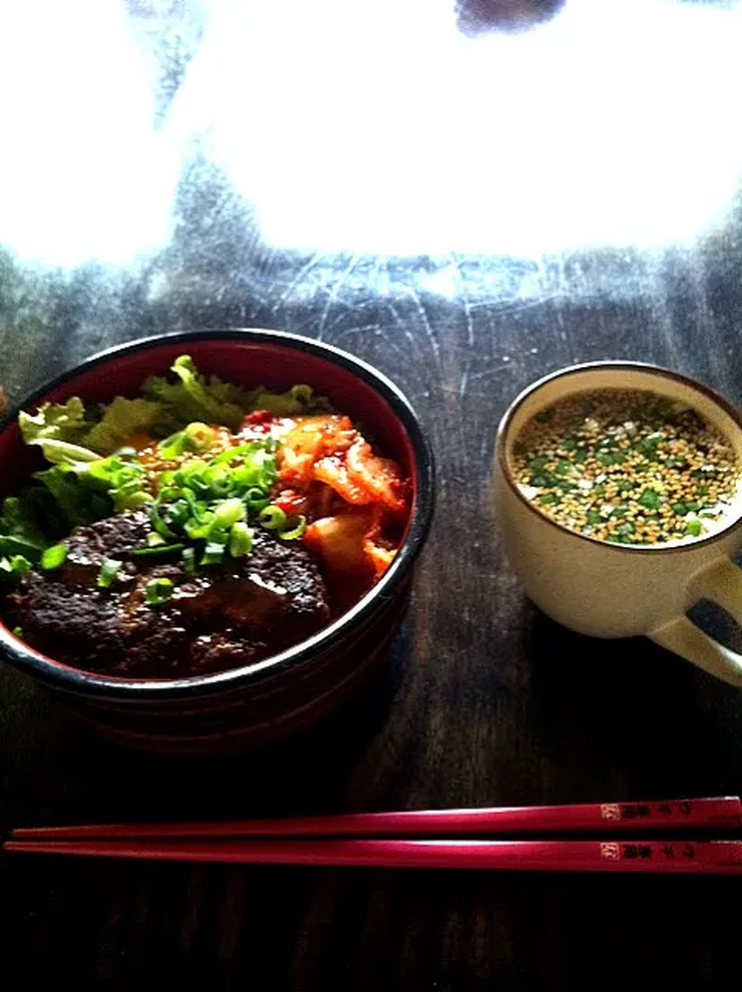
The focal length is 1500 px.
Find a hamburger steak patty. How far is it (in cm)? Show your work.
Pixel: (185, 620)
Edge pixels: (14, 608), (327, 605)
Apparent size = sqrt((327 - 14)^2 + (608 - 605)^2) = 313 px
Actual size ≈ 10.0 cm
Depth = focal length * actual size / apparent size = 1500 * 10.0 / 313 = 47.9 cm
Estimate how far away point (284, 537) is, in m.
0.505
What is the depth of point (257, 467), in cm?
52.4
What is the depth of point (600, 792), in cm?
49.6
